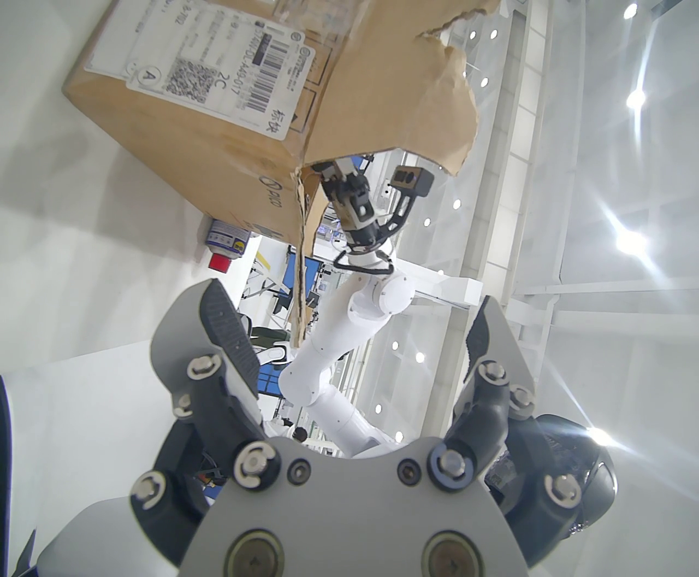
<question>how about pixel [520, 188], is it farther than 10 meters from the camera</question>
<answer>no</answer>
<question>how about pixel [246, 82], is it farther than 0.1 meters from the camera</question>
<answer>yes</answer>
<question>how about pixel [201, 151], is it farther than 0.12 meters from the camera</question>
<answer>yes</answer>
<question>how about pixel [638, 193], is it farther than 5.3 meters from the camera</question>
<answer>no</answer>
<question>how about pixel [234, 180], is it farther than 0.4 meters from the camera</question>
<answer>no</answer>
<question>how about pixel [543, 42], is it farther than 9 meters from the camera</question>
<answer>no</answer>
